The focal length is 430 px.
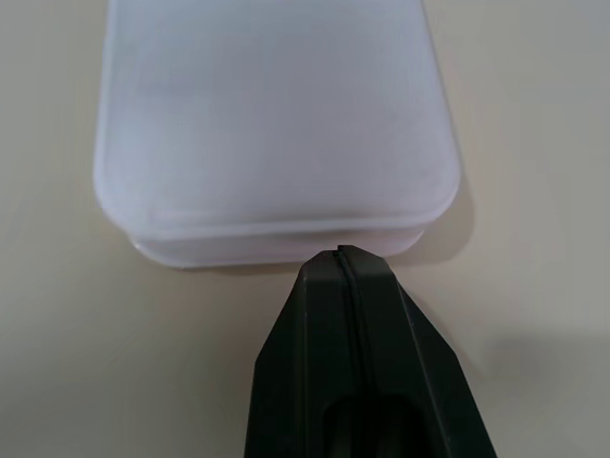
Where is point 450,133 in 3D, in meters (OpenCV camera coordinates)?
(0.033, -0.021, 0.095)

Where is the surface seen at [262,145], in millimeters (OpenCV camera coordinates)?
(-9, -17, 89)

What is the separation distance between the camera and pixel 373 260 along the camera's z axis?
78mm

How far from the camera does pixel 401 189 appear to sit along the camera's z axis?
0.293ft

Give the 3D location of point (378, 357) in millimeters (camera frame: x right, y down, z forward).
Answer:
(10, 18, 60)

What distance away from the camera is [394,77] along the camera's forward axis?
0.318 ft

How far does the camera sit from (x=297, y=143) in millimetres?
90

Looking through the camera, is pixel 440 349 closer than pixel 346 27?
Yes

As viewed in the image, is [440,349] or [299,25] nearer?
[440,349]

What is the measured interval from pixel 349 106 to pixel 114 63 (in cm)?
5.2

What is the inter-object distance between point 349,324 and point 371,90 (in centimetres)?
5.5

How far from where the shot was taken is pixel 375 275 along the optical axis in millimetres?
73

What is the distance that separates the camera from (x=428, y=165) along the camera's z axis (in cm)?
9.1

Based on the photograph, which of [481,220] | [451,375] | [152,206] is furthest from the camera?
[481,220]

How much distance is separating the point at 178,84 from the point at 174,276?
4.3 centimetres

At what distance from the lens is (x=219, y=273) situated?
101mm

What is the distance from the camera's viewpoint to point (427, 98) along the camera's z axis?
3.79 inches

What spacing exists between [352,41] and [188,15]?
0.125ft

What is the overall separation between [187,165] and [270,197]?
18mm

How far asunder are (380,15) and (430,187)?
0.04 metres

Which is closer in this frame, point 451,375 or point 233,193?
point 451,375

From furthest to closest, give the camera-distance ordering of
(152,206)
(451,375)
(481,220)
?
(481,220) > (152,206) > (451,375)

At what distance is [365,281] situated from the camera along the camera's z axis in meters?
0.07
